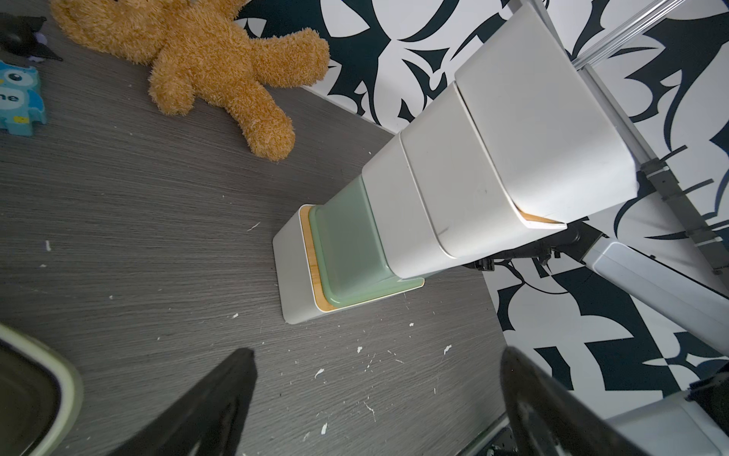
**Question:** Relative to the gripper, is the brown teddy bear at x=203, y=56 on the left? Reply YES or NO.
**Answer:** YES

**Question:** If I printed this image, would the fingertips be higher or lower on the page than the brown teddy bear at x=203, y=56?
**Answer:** lower

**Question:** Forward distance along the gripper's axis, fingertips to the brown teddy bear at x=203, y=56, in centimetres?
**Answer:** 34.2 centimetres

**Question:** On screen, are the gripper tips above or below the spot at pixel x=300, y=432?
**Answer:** above

